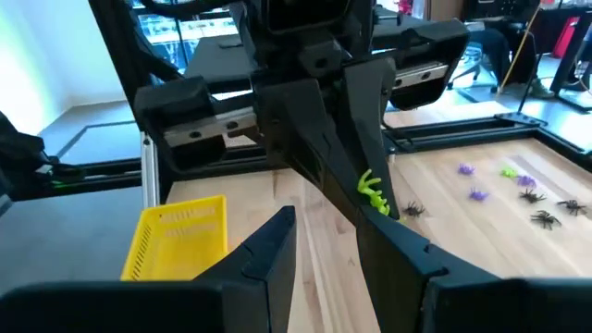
In the hand cam, gripper up or down to aim squarely at the yellow basket near x=179, y=243?
A: down B: up
=> A
Is the yellow basket near x=179, y=243 positioned to the left or right of the gripper in this frame?
A: left B: right
=> A
how far till the fingertips are even with the yellow basket near x=179, y=243
A: 0.268 m B: 0.133 m
=> A
